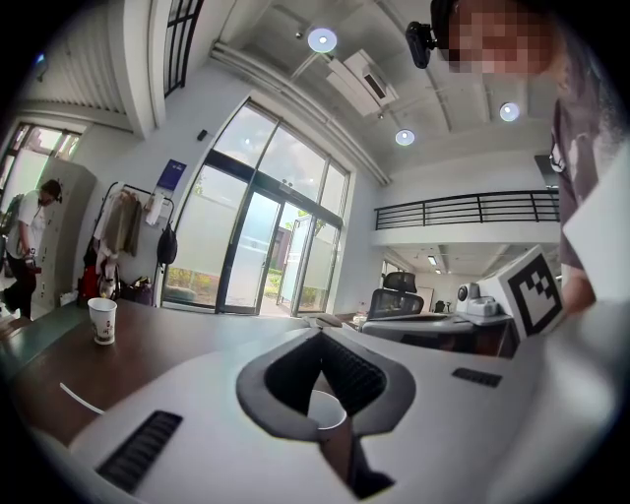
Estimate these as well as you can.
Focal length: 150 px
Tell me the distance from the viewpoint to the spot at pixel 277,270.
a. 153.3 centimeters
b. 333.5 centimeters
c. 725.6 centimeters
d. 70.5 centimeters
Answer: b.
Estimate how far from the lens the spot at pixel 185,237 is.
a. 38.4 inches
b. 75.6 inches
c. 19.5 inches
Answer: b.
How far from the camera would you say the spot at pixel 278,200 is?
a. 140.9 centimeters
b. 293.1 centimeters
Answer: b.
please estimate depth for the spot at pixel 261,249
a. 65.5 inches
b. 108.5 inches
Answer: b.
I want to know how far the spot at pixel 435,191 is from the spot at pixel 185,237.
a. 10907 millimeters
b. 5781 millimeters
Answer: b.
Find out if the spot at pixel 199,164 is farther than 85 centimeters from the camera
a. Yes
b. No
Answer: a.
